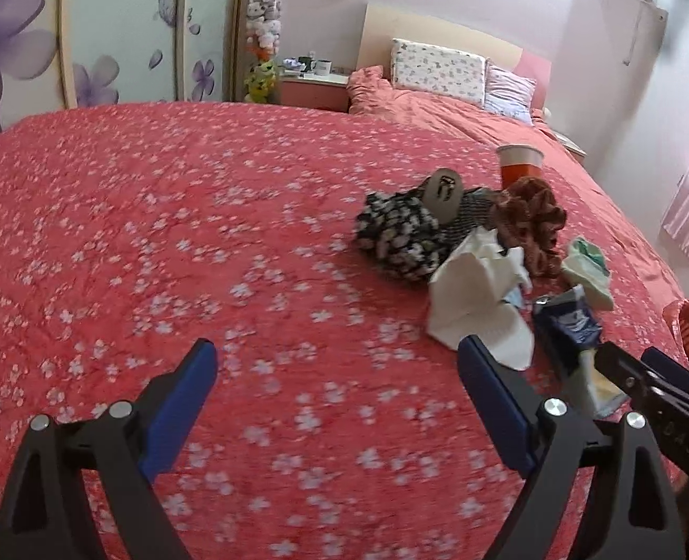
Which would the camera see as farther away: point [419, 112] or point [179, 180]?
point [419, 112]
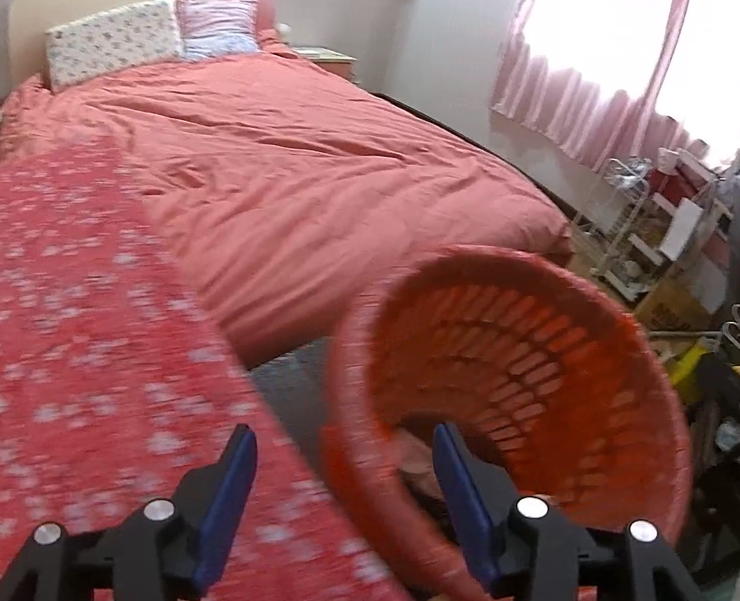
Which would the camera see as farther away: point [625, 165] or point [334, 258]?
point [625, 165]
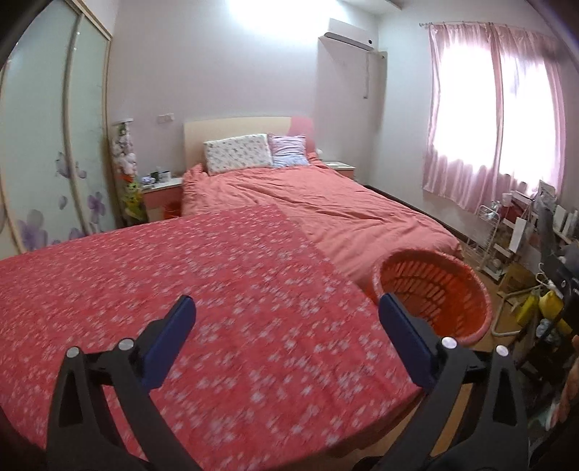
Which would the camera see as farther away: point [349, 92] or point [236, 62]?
point [349, 92]
